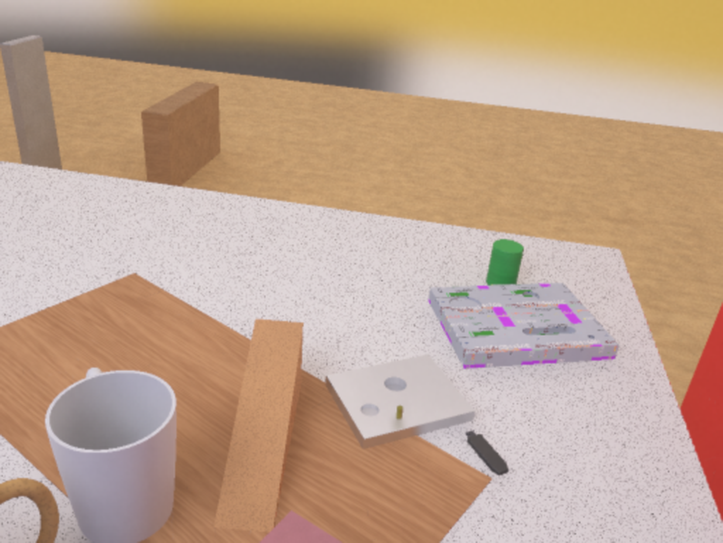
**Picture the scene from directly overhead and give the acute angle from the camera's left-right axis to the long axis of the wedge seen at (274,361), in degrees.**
88

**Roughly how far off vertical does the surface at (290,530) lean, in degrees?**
90

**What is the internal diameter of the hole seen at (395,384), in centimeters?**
2

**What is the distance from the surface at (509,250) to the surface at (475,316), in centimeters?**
11

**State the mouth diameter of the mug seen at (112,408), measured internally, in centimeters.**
7

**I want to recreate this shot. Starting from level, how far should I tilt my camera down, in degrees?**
29

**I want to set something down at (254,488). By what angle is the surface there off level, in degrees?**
23

